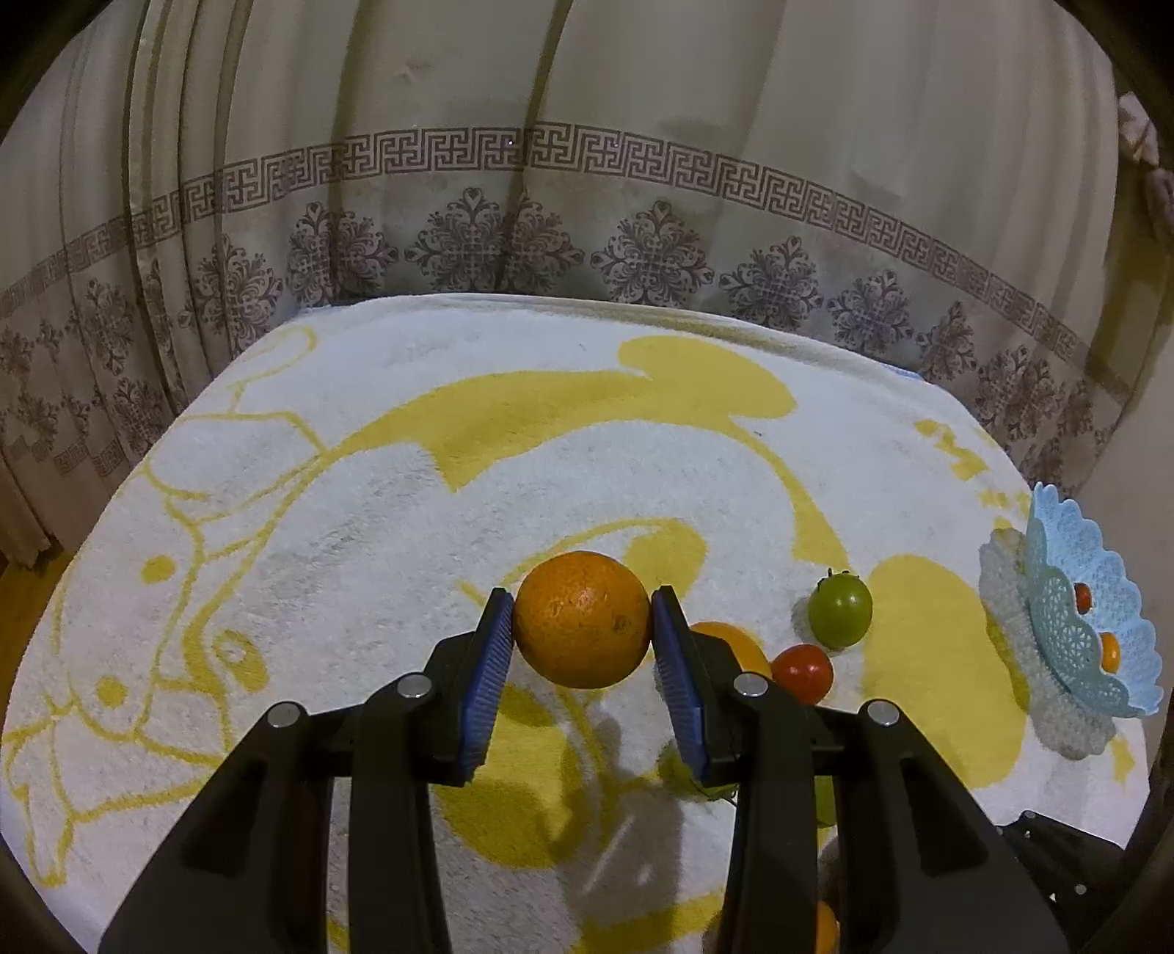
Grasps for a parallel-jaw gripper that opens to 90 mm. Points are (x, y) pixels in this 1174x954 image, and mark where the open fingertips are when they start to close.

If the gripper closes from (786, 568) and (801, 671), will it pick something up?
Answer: No

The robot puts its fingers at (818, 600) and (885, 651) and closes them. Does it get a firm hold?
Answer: No

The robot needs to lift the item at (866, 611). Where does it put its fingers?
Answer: [[794, 580], [864, 663]]

